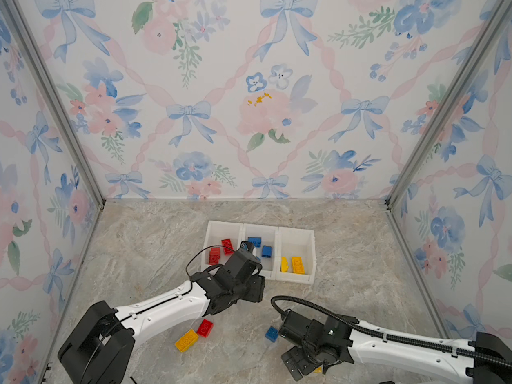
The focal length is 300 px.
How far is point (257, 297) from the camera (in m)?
0.759
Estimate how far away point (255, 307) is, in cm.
94.9
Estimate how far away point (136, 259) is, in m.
1.059
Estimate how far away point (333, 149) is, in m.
1.092
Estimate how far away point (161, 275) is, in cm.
101.7
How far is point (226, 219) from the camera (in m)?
1.173
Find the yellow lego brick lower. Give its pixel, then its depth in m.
(189, 338), 0.867 m
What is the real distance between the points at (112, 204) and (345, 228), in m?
0.920
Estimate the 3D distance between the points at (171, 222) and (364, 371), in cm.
79.7
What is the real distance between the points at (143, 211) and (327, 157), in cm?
72.9
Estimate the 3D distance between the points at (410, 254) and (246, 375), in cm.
75.9
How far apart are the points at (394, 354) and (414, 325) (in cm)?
50.5
